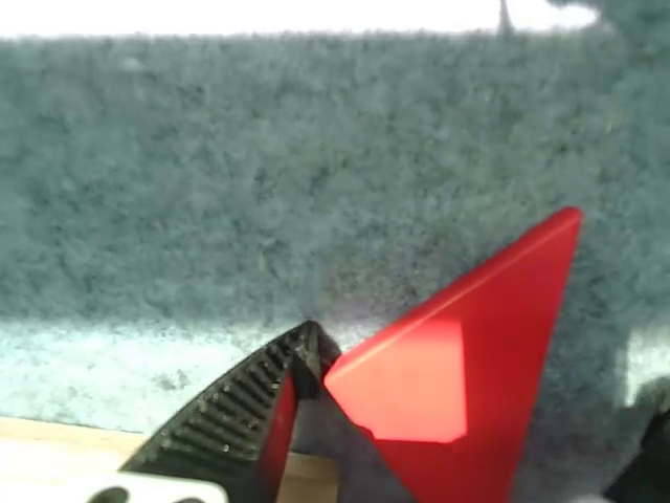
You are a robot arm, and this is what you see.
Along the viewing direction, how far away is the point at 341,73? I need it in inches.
About 4.0 inches from the camera.
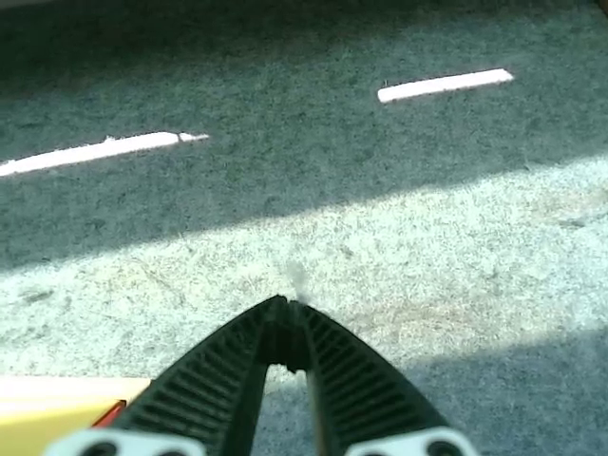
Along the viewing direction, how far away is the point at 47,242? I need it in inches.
About 9.4 inches from the camera.
